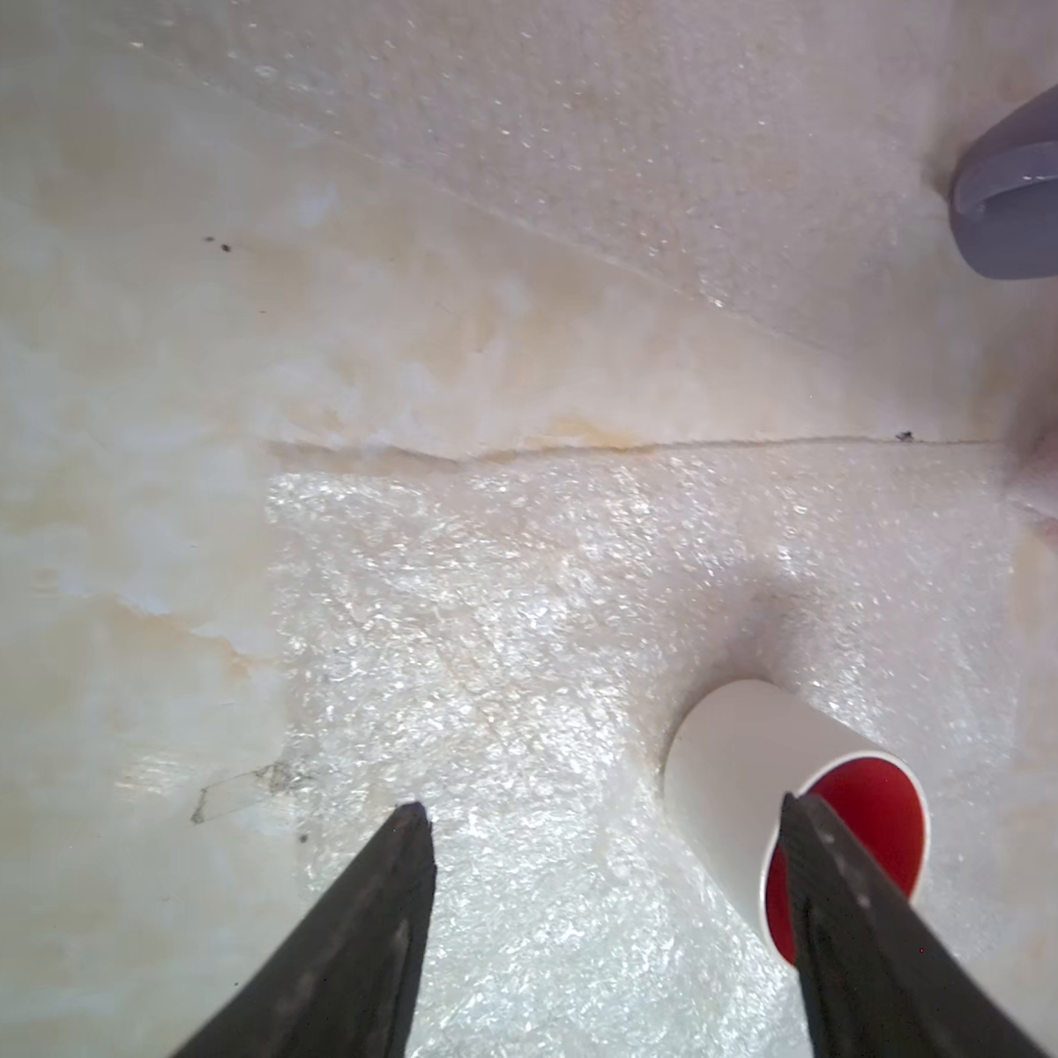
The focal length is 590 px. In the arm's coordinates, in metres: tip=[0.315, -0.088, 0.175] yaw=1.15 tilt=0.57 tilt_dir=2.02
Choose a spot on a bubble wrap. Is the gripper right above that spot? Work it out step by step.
Bubble wrap: at (520, 604)
Going straight down, the gripper lands at: (446, 629)
Error right in the picture ≈ 0.030 m
Error up in the picture ≈ 0.008 m
Picture right, in the arm's axes = (cos(yaw), sin(yaw)) = (cos(1.15), sin(1.15)) = (0.408, 0.913)
Picture up, in the arm's axes = (-sin(yaw), cos(yaw)) = (-0.913, 0.408)
Move = error right × picture right + error up × picture up = 0.030 × (0.408, 0.913) + 0.008 × (-0.913, 0.408) = (0.005, 0.031) m
Goal = tip + move = (0.315, -0.088) + (0.005, 0.031) = (0.320, -0.057) m
Length of the move = √(0.005² + 0.031²) = 0.031 m
Lined up (within 0.02 m)? 0.031 ≥ 0.02, so no
